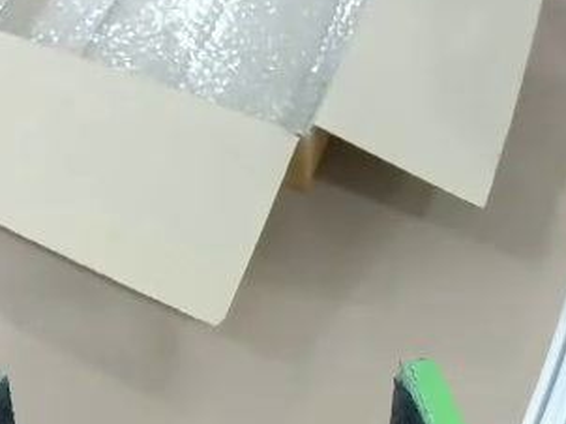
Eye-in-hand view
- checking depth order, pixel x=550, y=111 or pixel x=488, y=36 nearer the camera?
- pixel x=488, y=36
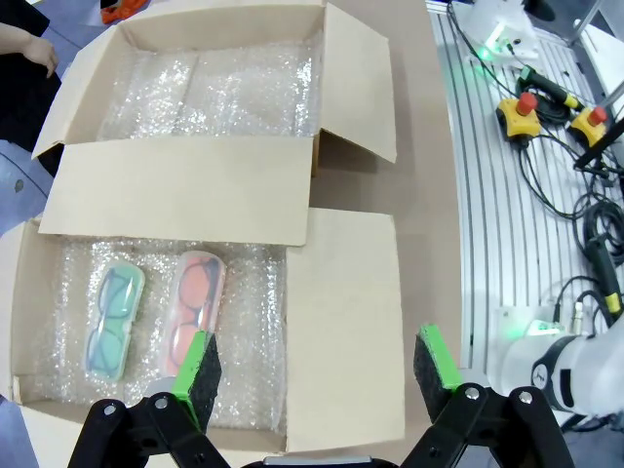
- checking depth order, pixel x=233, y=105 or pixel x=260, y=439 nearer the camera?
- pixel x=260, y=439
